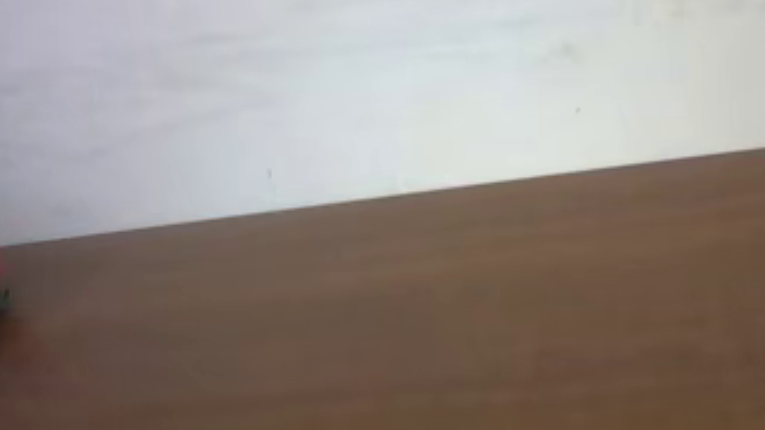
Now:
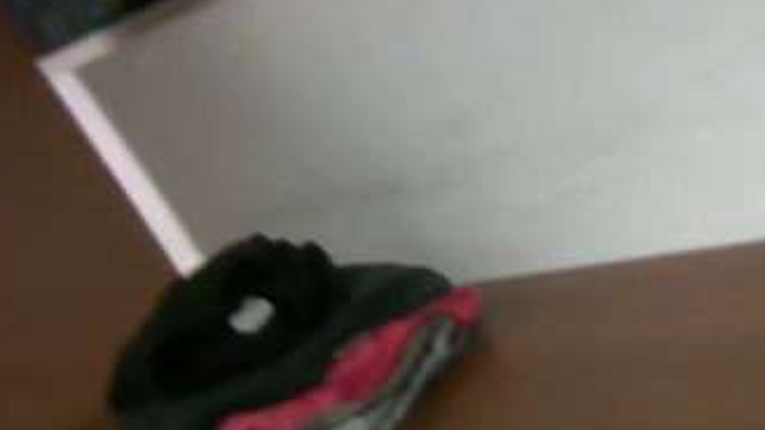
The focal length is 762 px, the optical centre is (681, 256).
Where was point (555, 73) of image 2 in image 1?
out of view
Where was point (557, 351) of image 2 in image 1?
[106, 326]
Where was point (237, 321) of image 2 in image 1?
out of view
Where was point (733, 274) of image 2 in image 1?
[341, 233]
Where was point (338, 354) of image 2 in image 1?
out of view
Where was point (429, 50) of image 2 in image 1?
out of view
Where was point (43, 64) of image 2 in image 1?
out of view
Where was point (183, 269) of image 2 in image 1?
out of view
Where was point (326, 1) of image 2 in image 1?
out of view
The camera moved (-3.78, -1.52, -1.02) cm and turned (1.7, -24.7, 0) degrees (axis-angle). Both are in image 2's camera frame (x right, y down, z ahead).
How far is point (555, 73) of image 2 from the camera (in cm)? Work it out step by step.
Same point in image 1: out of view, so can't triangulate
Estimated depth ≈ 68.8 cm
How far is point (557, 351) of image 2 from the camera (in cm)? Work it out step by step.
Same point in image 1: (106, 326)
Lens distortion: too large to triangulate
Estimated depth ≈ 62.3 cm
